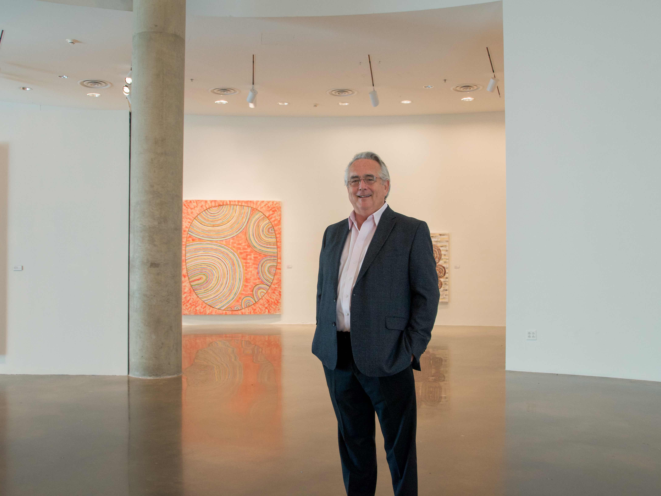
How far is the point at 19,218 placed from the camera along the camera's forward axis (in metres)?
6.66

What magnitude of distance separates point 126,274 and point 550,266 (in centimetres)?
499

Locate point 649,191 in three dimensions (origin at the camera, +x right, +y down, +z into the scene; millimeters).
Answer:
(3567, -630, 6619)

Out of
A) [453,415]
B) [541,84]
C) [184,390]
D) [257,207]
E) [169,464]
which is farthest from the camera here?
[257,207]

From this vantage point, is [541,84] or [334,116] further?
[334,116]

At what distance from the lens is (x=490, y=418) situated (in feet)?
16.1

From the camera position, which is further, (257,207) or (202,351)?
(257,207)

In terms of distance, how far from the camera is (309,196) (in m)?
12.3

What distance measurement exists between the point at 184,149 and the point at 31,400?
775 centimetres

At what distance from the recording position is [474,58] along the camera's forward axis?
354 inches

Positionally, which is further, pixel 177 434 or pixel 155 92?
pixel 155 92

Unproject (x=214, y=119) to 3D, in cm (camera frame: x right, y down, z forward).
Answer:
(-244, -271, 1229)

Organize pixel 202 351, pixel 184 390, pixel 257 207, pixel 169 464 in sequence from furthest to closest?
pixel 257 207
pixel 202 351
pixel 184 390
pixel 169 464

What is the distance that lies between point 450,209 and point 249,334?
4.80 meters

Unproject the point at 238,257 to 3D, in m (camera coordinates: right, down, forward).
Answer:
(-1.90, 0.20, 12.13)

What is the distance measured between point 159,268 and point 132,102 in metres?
1.94

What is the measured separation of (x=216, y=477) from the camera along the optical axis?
3.50 m

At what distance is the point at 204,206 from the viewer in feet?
40.0

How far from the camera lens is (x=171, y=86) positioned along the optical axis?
262 inches

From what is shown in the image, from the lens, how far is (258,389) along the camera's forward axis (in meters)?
5.93

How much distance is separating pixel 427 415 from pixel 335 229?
2.64 m

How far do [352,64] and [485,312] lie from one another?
224 inches

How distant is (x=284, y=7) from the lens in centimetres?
761
